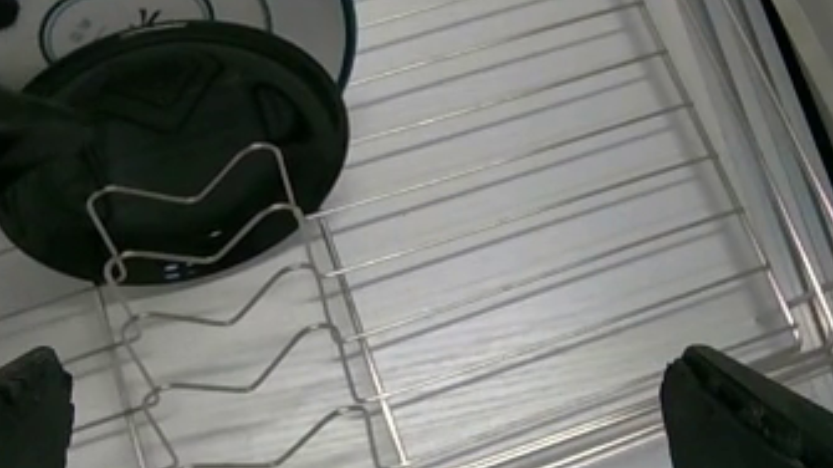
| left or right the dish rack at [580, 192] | Right. |
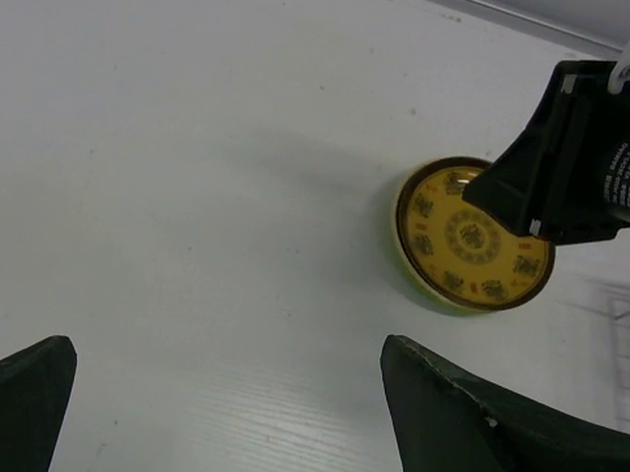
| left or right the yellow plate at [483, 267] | Right. |
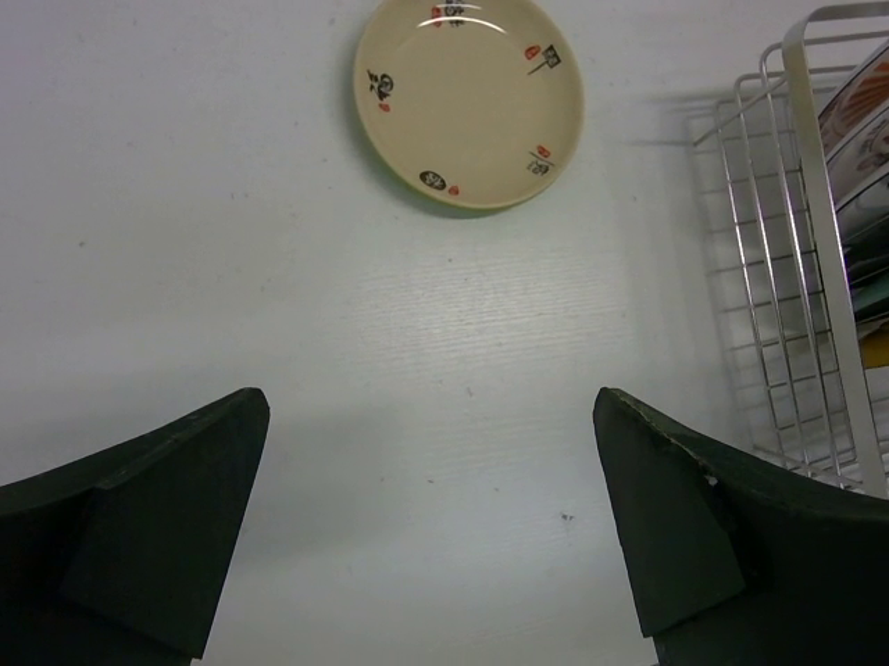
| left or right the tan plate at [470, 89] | Right. |
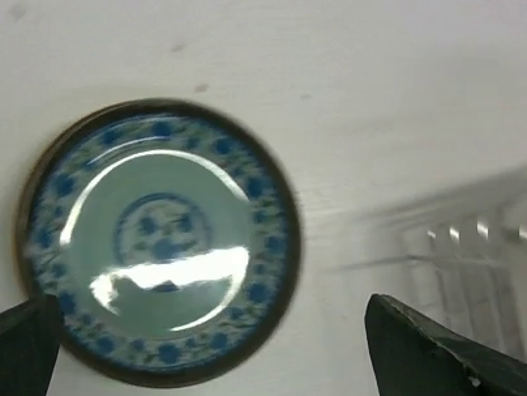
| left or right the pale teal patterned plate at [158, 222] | Left. |
